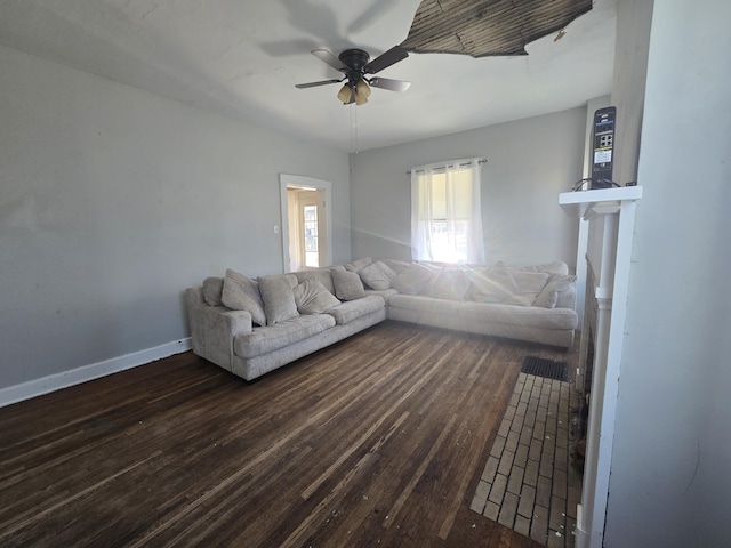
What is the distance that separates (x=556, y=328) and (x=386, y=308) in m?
2.07

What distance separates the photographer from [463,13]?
197 cm

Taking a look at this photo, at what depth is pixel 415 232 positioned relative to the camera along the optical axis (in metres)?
5.10

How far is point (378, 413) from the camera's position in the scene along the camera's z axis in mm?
2158

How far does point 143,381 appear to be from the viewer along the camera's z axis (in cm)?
272

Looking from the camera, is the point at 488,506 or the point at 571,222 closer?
the point at 488,506

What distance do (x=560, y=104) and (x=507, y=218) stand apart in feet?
4.82

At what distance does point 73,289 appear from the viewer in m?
2.67

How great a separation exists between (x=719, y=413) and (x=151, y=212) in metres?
4.17

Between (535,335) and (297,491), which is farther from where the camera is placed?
(535,335)

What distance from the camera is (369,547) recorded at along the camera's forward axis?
1256 millimetres

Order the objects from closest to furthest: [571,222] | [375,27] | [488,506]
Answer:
1. [488,506]
2. [375,27]
3. [571,222]

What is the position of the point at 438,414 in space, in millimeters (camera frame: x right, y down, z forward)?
(521, 1012, 2129)

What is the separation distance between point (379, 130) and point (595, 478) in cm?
446

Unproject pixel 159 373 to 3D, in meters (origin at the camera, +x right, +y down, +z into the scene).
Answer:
(-2.00, 0.97, 2.88)

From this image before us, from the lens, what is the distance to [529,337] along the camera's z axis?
3330 millimetres

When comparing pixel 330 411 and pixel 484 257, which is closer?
pixel 330 411

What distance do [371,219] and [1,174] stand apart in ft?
14.7

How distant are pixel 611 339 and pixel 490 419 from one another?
1309 mm

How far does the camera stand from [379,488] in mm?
1541

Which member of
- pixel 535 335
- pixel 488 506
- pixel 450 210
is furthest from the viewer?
pixel 450 210

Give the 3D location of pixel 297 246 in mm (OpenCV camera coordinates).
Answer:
(-1823, -751, 7957)

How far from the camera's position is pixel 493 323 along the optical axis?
3521 mm
